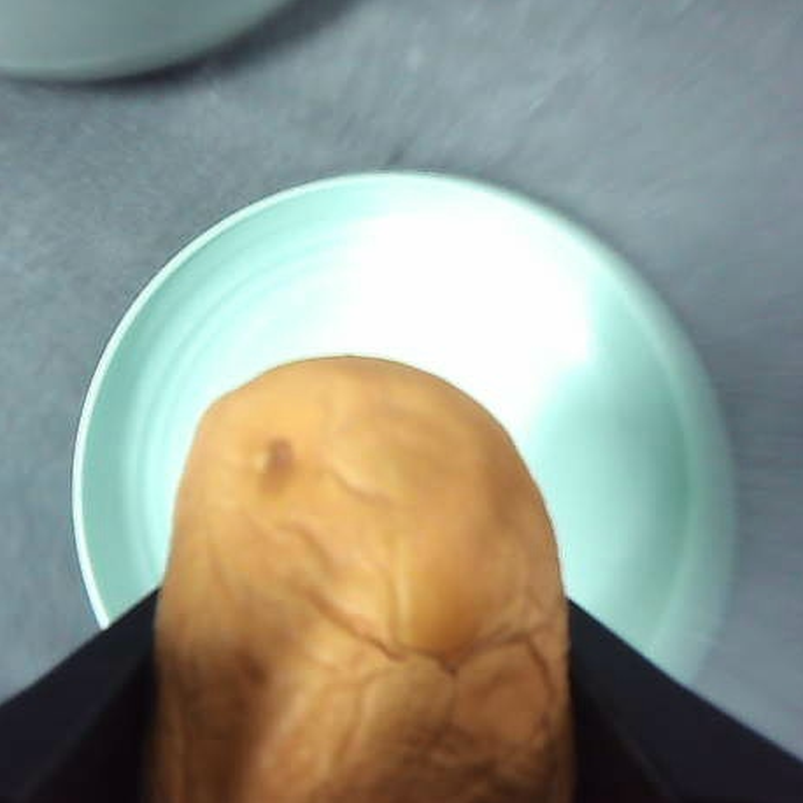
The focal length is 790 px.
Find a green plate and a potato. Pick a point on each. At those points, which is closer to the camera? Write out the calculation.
Green plate: at (456, 279), depth ≈ 27.0 cm
Potato: at (362, 649), depth ≈ 7.9 cm
Compare the depths: 7.9 < 27.0
Answer: potato
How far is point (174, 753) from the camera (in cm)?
8.4
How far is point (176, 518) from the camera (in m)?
0.098
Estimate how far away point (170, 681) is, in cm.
8.7
